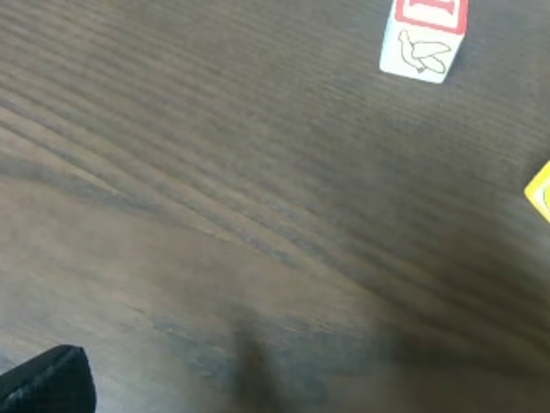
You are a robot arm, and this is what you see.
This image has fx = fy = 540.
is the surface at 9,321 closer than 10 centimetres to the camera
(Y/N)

N

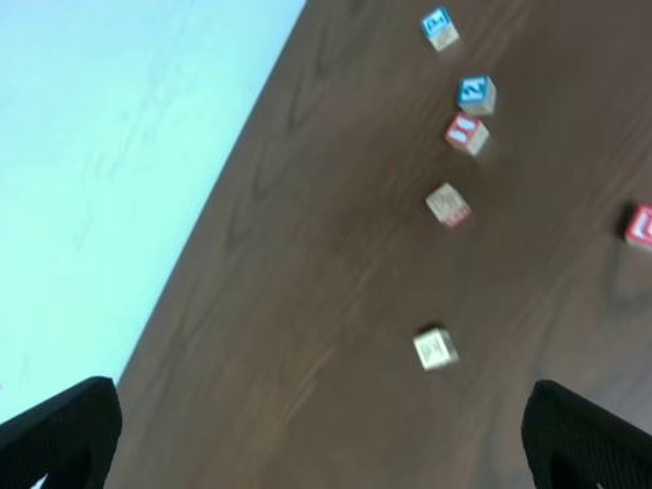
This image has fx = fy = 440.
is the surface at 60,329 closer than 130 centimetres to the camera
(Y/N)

Y

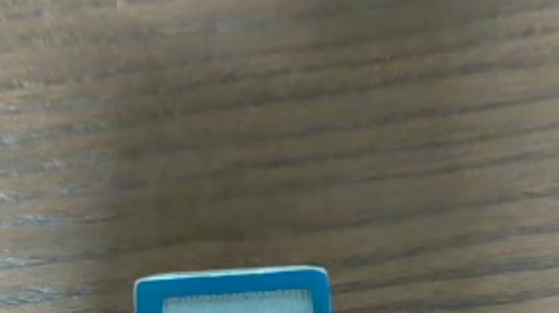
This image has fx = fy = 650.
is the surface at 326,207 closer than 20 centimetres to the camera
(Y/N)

Y

